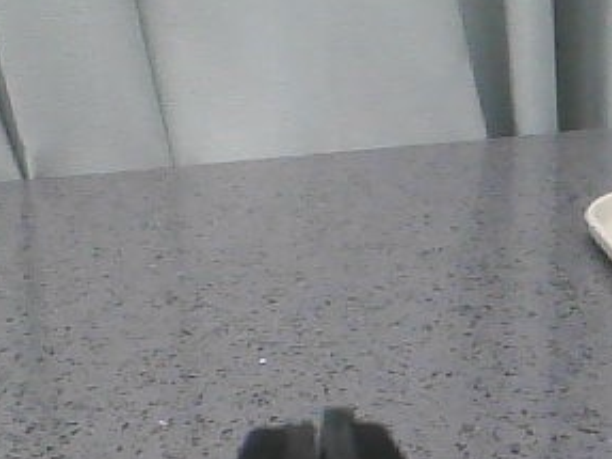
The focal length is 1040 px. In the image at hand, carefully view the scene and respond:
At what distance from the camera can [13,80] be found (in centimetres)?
60.9

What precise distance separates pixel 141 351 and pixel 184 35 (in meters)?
0.272

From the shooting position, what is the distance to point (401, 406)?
0.328 metres

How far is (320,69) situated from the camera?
2.009 ft

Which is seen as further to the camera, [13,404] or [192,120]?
[192,120]

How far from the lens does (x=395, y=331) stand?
0.380m

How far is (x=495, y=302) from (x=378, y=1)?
0.843 ft

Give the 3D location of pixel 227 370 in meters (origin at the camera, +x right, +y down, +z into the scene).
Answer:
(-0.028, 0.049, 0.364)

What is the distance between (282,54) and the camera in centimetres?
61.0

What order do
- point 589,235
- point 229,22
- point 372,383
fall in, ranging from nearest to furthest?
1. point 372,383
2. point 589,235
3. point 229,22

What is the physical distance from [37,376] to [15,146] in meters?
0.291

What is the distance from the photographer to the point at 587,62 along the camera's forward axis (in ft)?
2.090

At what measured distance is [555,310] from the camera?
0.385m

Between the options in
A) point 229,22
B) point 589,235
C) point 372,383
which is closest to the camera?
point 372,383

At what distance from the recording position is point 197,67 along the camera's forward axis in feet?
2.012

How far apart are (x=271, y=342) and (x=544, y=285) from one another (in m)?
0.111

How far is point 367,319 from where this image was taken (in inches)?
15.47

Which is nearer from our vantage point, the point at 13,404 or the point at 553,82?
the point at 13,404

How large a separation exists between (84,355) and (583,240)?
0.705ft

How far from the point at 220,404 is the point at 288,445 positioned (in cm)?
23.3

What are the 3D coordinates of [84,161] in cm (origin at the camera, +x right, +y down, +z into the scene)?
(-13.2, -4.1, 62.7)

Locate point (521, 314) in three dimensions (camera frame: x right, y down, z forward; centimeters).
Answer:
(7.9, 3.1, 38.4)
